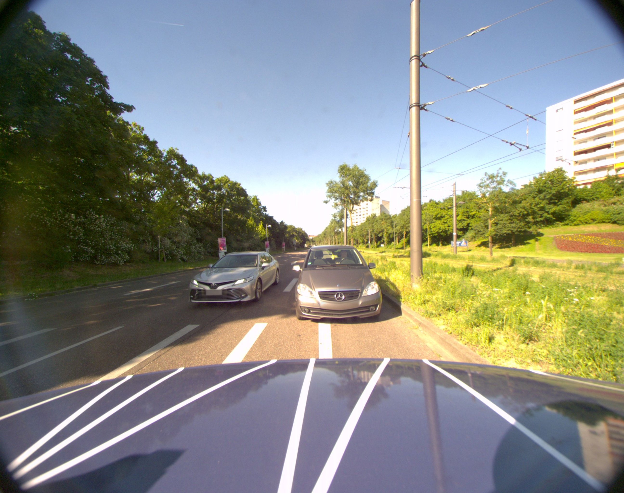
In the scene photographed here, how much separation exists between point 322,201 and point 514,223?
105 ft

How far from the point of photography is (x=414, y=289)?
6205mm

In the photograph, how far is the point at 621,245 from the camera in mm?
26010

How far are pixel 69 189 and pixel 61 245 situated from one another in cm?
551

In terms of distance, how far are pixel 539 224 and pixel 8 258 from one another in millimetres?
60130

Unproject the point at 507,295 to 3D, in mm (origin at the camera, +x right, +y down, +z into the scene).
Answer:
(4636, 1111, 5239)

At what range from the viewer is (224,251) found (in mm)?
25071

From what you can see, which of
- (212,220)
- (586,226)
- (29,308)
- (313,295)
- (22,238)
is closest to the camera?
(313,295)

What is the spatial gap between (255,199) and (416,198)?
53994 mm

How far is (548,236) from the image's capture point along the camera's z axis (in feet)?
112

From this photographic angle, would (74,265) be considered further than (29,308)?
Yes

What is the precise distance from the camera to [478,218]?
44.3 meters

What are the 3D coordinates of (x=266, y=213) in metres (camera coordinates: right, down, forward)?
(-12.25, -9.13, 57.10)

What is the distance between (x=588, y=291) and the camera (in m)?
6.38

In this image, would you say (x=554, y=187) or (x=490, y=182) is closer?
(x=490, y=182)

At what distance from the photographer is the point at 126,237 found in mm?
17025

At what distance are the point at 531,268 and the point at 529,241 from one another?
2988 centimetres

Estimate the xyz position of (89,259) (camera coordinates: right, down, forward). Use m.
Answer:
(-13.90, 0.63, 13.59)

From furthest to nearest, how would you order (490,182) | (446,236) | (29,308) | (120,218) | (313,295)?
(446,236)
(490,182)
(120,218)
(29,308)
(313,295)

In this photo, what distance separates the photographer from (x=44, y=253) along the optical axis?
11815 millimetres

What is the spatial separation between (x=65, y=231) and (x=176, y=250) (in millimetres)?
7316

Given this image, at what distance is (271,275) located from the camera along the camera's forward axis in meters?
8.38

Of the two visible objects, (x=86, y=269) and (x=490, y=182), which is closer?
(x=86, y=269)
